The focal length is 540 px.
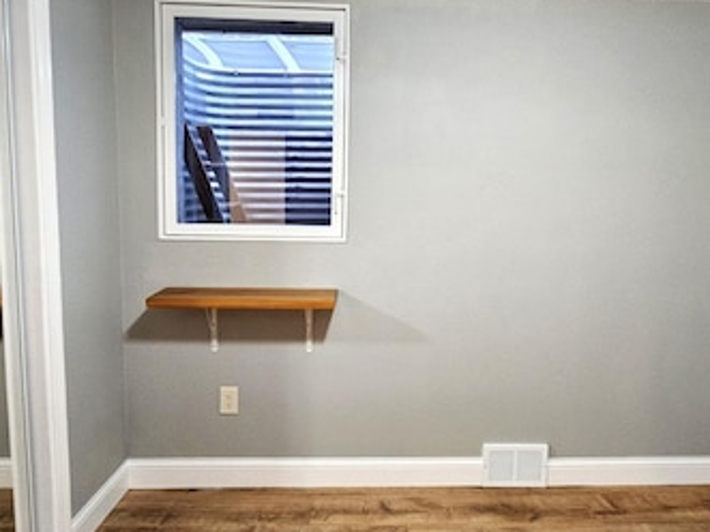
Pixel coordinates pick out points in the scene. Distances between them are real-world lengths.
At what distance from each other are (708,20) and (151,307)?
276cm

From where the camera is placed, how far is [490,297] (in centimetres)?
248

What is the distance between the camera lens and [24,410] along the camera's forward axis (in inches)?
79.8

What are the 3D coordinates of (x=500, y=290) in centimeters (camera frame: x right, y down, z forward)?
(69, 10, 248)

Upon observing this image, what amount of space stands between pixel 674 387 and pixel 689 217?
2.63 feet

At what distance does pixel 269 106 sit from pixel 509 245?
125 centimetres

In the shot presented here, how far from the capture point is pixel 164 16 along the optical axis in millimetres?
2334

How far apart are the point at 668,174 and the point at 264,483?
92.1 inches

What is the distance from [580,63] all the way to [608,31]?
18 cm

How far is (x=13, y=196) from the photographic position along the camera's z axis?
74.8 inches

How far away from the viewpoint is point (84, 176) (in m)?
2.18

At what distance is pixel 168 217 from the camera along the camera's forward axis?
249 centimetres

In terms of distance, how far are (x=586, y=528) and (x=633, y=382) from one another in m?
0.68

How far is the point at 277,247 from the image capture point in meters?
2.47

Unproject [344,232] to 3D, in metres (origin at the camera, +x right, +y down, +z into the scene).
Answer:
(-0.04, -0.16, 2.45)

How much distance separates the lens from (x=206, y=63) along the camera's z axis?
2394 mm

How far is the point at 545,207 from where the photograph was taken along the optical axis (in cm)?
240

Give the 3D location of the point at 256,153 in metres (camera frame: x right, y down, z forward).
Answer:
(-0.43, -0.52, 2.44)
